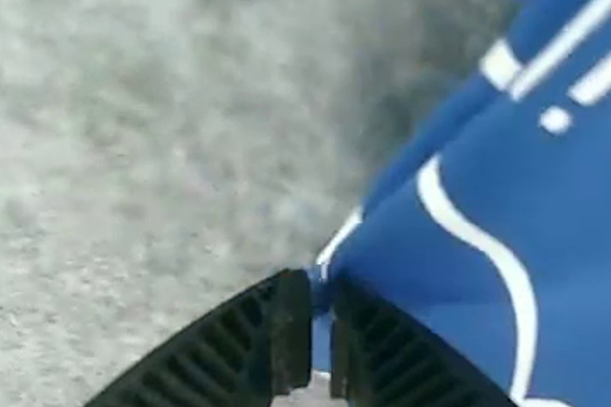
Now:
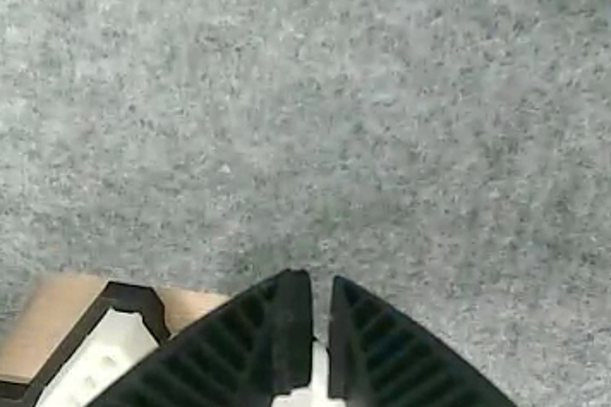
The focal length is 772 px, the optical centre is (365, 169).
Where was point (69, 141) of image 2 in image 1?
out of view
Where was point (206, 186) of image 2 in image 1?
out of view
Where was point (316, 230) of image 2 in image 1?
out of view
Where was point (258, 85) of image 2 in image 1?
out of view
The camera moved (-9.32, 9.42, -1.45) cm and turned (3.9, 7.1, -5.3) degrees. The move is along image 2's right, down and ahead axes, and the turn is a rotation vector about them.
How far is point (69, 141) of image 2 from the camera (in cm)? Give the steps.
Same point in image 1: out of view, so can't triangulate
Depth ≈ 20.3 cm
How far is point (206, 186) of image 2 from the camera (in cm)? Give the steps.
Same point in image 1: out of view, so can't triangulate
Depth ≈ 20.6 cm
